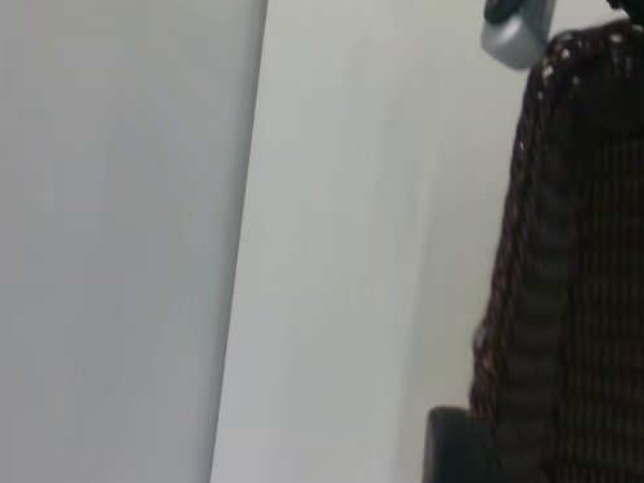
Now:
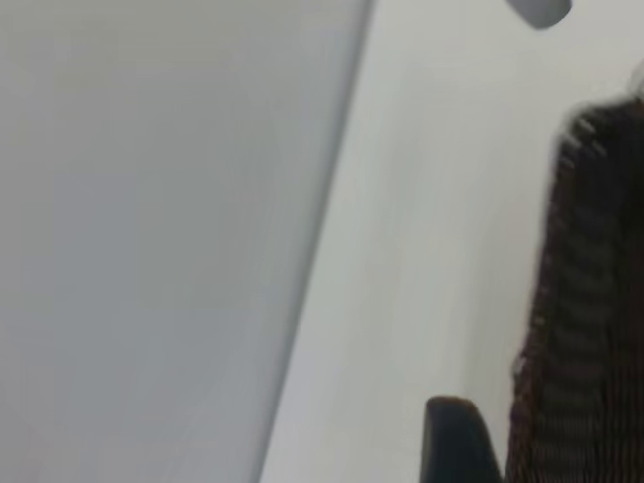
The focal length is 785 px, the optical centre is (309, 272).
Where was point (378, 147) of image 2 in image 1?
[291, 80]
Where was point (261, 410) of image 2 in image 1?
[204, 385]
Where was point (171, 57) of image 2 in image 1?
[34, 4]
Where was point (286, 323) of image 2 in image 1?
[217, 287]
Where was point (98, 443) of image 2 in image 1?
[22, 457]
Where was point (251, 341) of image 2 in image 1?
[181, 313]
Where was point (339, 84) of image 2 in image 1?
[239, 13]
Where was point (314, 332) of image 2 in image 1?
[249, 293]
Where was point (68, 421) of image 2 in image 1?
out of view
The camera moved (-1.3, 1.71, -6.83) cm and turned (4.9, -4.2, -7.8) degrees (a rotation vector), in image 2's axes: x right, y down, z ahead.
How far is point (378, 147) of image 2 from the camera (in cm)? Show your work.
Match in image 1: (291, 80)
Lens distortion: small
With the camera's turn undone = (291, 80) rotated by (-4.9, 4.2, 7.8) degrees = (370, 153)
Disparity in x = 370 − 378 = -8 px, too small to triangulate
Depth by eye ≈ 80.3 cm
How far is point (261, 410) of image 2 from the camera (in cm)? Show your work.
Match in image 1: (204, 385)
Lens distortion: small
With the camera's turn undone = (204, 385) rotated by (-4.9, 4.2, 7.8) degrees = (242, 442)
Disparity in y = 442 − 410 = 32 px
Pixels from centre = 442 − 272 = 170 px
Depth = (focal length × move down − pixels from centre × move ahead) / disparity = (785 × 1.71 − 170 × (-6.83)) / 32 = (1342.35 − (-1161.1)) / 32 = 2503.45 / 32 = 78.2 cm
